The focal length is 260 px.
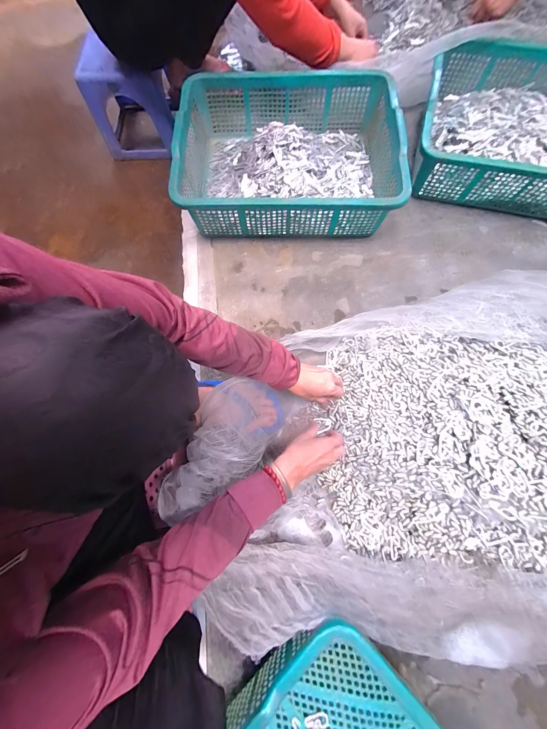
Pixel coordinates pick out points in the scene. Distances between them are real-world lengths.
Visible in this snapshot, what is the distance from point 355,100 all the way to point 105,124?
750 millimetres

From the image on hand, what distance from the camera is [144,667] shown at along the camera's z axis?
9.03 inches

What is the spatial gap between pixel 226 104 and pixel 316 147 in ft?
0.837

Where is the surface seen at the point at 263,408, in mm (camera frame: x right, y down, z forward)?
(-20, 85, 500)

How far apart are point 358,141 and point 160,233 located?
2.058 feet

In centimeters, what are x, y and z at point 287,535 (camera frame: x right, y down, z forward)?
(2.4, 30.7, 46.4)

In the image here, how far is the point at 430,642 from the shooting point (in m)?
0.402

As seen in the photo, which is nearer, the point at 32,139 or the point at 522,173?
the point at 522,173

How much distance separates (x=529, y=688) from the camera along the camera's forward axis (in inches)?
16.39

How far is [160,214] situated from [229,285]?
466mm

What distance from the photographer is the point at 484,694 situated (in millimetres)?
413

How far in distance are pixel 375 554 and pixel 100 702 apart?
1.317ft

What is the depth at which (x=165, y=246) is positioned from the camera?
80.1 centimetres

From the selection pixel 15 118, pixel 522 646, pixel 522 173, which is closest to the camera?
pixel 522 646

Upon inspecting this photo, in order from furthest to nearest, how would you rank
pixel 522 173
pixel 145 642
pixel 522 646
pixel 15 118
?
pixel 15 118 → pixel 522 173 → pixel 522 646 → pixel 145 642

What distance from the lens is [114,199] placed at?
34.15 inches

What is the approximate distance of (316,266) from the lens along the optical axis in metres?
0.611

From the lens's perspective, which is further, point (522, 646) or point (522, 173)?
point (522, 173)

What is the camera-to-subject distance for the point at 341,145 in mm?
675

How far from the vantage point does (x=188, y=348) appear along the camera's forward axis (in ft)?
1.143

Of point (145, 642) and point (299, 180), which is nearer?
point (145, 642)

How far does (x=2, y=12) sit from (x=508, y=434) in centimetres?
239.0

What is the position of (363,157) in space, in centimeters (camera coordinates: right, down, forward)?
(23.0, -52.5, 65.7)
